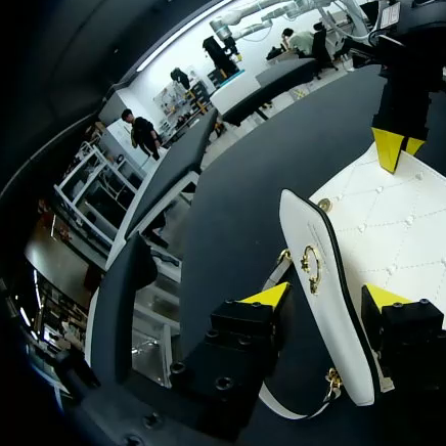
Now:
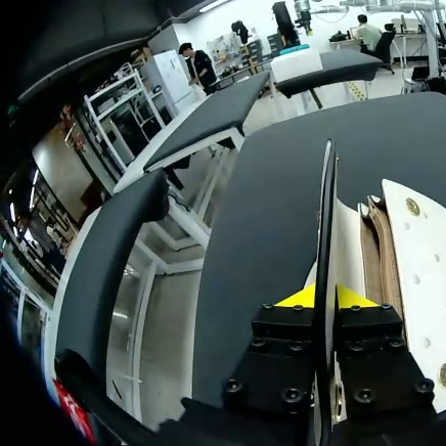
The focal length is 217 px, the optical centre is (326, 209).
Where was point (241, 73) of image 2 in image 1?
[194, 117]
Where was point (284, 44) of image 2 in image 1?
[225, 77]
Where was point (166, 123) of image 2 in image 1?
[137, 188]
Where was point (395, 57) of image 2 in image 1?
[334, 54]
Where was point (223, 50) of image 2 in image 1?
[171, 102]
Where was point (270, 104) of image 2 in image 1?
[228, 137]
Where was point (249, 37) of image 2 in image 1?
[190, 81]
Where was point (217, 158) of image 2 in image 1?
[192, 205]
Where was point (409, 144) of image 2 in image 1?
[350, 121]
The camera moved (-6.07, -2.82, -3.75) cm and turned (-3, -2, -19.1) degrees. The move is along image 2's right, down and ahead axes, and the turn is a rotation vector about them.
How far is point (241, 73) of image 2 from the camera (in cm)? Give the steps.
Same point in image 1: (194, 117)
Lens distortion: too large to triangulate
Depth ≈ 402.5 cm
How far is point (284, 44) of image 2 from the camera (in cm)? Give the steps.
Same point in image 1: (225, 77)
Lens distortion: too large to triangulate
Depth ≈ 352.4 cm
